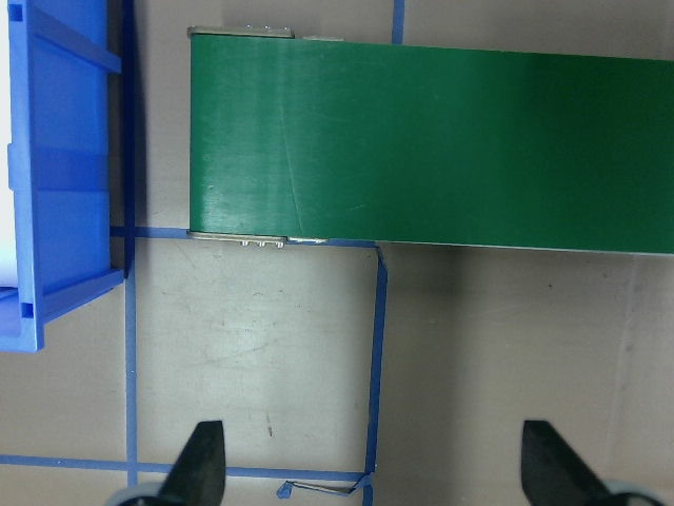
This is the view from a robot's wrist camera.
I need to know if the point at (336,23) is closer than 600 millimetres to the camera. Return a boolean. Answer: True
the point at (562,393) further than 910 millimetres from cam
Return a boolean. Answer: False
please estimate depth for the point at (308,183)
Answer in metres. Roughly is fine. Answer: ~0.38 metres
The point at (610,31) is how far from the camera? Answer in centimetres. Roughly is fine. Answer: ~43 centimetres
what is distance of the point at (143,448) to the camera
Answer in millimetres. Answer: ~486 millimetres
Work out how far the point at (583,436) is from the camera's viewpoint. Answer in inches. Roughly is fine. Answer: ~19 inches
